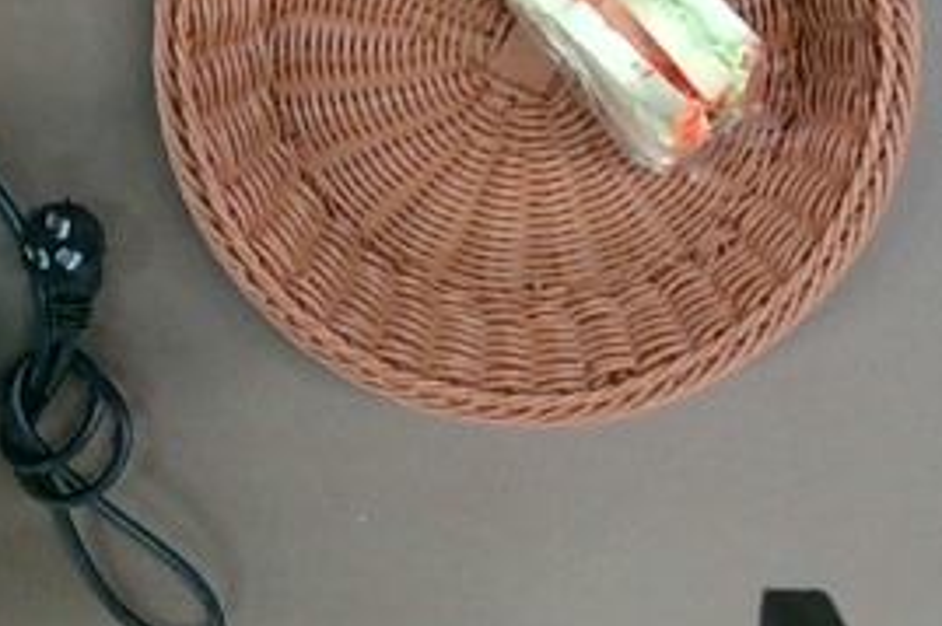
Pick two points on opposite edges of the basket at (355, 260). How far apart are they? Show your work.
Real size ≈ 29.1 cm
Opposite edges: (155, 50), (919, 50)
Size in pixels = 919 - 155 = 764 px
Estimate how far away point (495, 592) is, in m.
0.64
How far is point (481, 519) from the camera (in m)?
0.63
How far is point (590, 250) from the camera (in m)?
0.58
